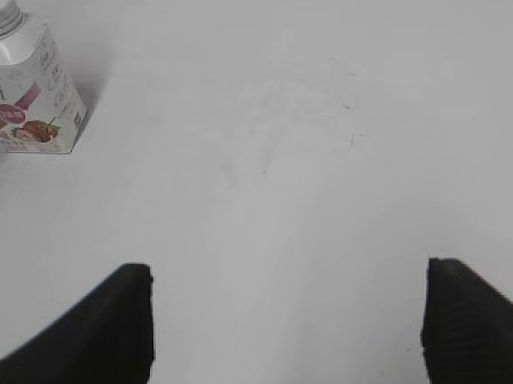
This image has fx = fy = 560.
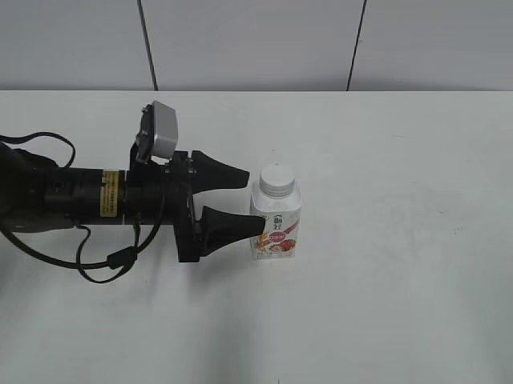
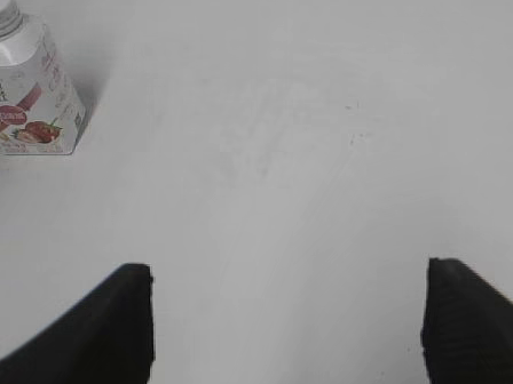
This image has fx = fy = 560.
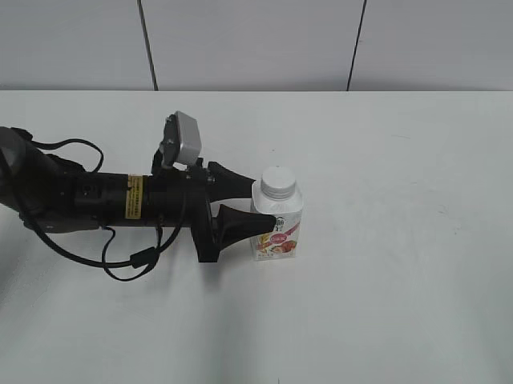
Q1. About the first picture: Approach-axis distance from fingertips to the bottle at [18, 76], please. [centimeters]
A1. 28.6

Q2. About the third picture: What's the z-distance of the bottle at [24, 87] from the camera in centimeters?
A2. 39.0

